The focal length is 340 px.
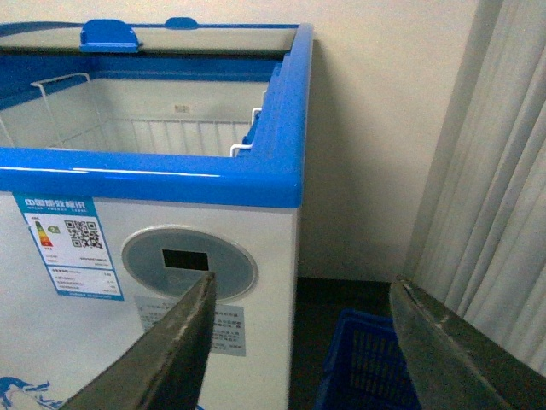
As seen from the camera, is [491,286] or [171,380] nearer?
[171,380]

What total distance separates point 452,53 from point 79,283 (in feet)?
2.43

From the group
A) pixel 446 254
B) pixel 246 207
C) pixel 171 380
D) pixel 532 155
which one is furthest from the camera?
pixel 446 254

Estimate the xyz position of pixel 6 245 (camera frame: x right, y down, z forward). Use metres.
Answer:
(-0.223, 0.030, 0.281)

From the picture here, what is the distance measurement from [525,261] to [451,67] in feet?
1.34

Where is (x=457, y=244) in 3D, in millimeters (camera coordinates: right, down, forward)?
(371, 71, 680)

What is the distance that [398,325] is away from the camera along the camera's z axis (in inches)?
3.06

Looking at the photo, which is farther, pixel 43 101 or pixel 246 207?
pixel 43 101

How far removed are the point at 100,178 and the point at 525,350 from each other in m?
0.61

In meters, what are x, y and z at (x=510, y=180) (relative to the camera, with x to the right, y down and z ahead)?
(0.373, -0.045, 0.530)

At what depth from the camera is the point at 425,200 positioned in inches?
33.92

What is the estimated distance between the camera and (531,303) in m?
0.49

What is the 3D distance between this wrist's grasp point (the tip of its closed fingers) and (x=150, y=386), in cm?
5.1

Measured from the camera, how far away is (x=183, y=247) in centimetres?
25.6

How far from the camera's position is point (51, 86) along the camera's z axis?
58.3 centimetres

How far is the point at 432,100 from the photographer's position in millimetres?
724

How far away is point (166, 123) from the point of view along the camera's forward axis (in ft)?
2.42

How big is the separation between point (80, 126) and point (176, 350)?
0.71m

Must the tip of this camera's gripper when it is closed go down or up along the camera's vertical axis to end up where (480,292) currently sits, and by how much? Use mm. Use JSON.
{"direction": "down", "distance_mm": 128}

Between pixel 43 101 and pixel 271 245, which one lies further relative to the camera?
pixel 43 101

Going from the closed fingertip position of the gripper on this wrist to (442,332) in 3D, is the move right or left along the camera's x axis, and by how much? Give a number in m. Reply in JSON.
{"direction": "right", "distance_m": 0.029}

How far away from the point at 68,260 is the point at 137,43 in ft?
1.02

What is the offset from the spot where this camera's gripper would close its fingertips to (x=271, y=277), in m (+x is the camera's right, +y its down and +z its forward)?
(-0.009, 0.030, 0.164)

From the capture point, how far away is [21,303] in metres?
0.32

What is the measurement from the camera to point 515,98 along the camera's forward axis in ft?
1.67

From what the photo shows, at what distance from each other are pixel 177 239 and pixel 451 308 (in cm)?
65.3

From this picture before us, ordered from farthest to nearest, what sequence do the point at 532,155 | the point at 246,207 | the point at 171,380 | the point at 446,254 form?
the point at 446,254
the point at 532,155
the point at 246,207
the point at 171,380
